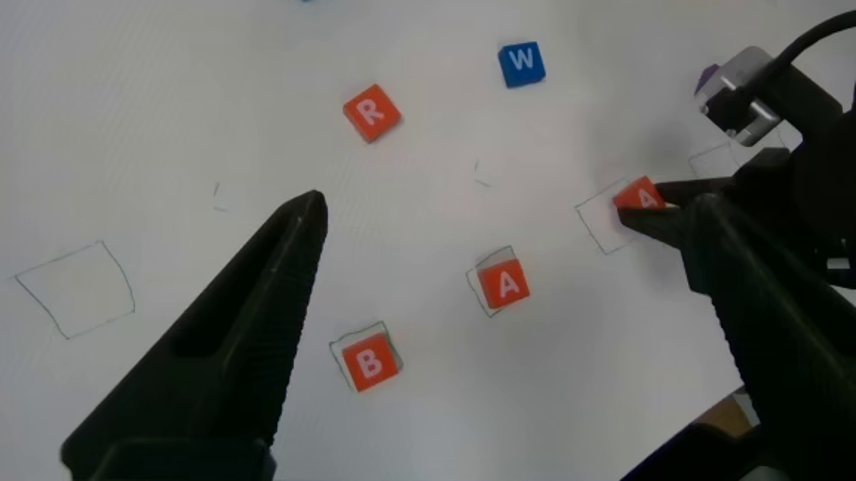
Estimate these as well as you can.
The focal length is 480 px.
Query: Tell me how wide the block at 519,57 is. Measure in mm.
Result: 33 mm
